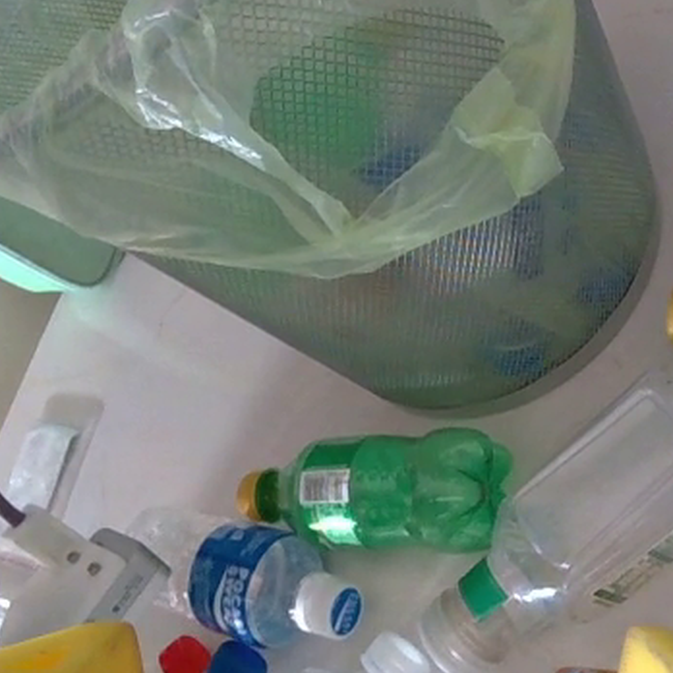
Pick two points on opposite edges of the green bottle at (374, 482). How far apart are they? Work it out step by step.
Physical span ≈ 5.7 cm
Edge pixels: (372, 547), (376, 435)
Apparent span = sqrt((376 - 372)^2 + (547 - 435)^2) = 112 px
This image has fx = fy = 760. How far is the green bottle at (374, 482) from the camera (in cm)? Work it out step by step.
Depth = focal length * physical span / apparent span = 760 * 5.7 / 112 = 38.7 cm
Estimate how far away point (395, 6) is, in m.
0.202
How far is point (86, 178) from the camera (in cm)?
21.5
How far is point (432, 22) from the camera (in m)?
0.213
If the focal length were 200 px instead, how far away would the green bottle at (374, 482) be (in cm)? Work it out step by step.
Depth = focal length * physical span / apparent span = 200 * 5.7 / 112 = 10.2 cm
